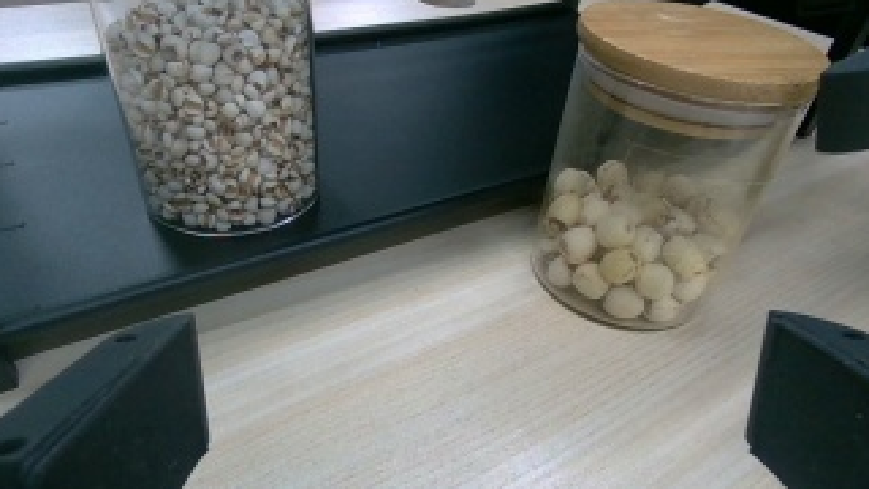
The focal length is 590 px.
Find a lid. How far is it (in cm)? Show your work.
Location: (710, 52)
Opposite edges: (580, 29), (818, 74)
Size in pixels = sqrt((818 - 580)^2 + (74 - 29)^2) = 242 px
Actual size ≈ 6.7 cm
Distance = focal length * actual size / size in pixels = 590 * 6.7 / 242 = 16.3 cm
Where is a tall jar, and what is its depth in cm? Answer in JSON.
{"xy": [202, 25], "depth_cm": 17.9}
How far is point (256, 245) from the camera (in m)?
0.223
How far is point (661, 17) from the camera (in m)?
0.191
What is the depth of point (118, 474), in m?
0.070
